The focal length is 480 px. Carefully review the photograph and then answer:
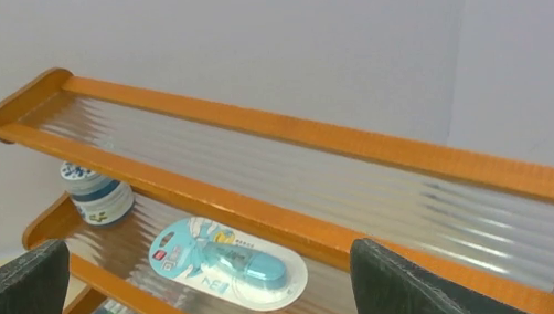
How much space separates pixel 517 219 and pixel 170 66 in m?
0.43

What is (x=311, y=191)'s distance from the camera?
0.33 meters

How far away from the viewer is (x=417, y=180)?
0.31 metres

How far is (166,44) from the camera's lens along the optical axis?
57.3 centimetres

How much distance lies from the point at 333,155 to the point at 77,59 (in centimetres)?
37.1

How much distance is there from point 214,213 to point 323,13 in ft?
1.16

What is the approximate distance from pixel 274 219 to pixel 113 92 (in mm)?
256

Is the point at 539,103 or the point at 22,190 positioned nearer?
the point at 539,103

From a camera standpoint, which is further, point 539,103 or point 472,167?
point 539,103

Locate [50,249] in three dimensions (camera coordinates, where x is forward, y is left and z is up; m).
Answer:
(0.124, 0.063, -0.025)

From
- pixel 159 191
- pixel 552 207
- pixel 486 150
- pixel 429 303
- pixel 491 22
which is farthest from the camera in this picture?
pixel 486 150

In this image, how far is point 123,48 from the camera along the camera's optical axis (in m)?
0.57

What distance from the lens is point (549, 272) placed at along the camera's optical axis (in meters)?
0.25

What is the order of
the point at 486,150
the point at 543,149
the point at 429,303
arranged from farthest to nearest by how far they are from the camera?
1. the point at 486,150
2. the point at 543,149
3. the point at 429,303

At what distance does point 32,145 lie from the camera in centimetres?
41.6

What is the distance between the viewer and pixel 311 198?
0.32 m

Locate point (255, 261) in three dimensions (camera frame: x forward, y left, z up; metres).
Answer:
(0.428, 0.020, -0.094)

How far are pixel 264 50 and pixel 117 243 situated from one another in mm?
290

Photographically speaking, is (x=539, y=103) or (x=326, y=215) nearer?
(x=326, y=215)

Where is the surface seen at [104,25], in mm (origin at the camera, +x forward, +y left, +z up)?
(547, 200, 151)

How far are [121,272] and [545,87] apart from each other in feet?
1.46

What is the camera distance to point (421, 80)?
66.3 cm

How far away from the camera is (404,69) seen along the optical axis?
65.0cm
